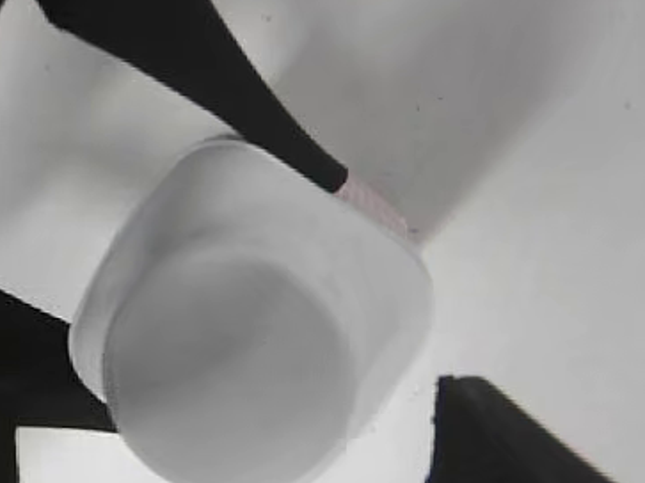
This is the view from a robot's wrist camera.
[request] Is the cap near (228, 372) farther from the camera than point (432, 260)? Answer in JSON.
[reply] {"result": false}
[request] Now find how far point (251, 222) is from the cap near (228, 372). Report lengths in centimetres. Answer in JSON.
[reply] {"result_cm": 2.8}
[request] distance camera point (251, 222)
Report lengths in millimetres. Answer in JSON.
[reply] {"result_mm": 148}
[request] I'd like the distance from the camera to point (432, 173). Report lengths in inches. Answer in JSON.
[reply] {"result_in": 9.7}
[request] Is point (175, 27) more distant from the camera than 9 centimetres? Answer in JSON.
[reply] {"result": true}
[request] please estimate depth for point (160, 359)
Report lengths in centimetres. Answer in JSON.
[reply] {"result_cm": 13.5}
